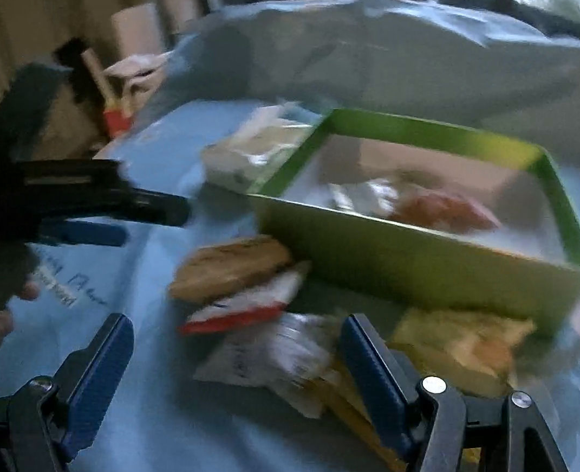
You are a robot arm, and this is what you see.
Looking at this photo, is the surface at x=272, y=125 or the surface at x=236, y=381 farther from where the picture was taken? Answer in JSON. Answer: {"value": "surface at x=272, y=125"}
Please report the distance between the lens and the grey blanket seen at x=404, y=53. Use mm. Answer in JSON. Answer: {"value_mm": 509}
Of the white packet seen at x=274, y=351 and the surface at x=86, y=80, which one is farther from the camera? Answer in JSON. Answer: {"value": "surface at x=86, y=80"}
